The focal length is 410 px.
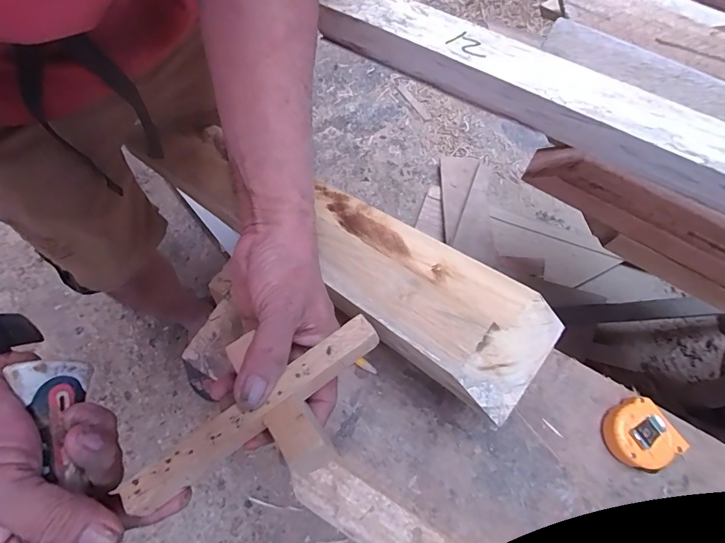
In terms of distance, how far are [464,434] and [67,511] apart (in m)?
0.317

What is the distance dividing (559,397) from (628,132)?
0.845 ft

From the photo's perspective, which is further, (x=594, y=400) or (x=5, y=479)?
(x=594, y=400)

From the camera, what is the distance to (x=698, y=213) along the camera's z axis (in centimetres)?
35.7

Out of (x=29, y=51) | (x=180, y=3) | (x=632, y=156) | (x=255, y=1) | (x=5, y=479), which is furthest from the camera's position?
(x=180, y=3)

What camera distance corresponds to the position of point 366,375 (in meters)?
0.413

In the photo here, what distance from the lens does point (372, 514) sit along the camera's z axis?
36.9 cm

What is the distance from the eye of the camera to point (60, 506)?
204 mm

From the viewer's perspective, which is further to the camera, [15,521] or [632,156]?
[632,156]

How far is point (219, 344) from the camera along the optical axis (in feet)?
1.375

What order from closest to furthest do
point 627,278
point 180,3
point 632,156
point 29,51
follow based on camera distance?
1. point 632,156
2. point 29,51
3. point 180,3
4. point 627,278

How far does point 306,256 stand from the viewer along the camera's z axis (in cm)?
28.5

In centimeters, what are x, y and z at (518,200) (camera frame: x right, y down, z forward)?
(45.8, -20.9, 120.1)

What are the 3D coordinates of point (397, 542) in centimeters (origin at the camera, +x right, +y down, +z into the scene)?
(3.1, 24.0, 36.1)

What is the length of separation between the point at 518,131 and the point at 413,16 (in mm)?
1036

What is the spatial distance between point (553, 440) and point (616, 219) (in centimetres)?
22.3

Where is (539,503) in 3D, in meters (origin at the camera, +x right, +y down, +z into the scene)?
(0.164, 0.215, 0.377)

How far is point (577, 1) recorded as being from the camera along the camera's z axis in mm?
385

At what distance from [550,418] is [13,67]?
0.597m

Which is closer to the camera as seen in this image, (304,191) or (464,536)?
(304,191)

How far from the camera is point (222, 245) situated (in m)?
1.079

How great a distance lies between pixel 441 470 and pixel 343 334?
0.207 meters

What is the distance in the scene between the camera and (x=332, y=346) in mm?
262
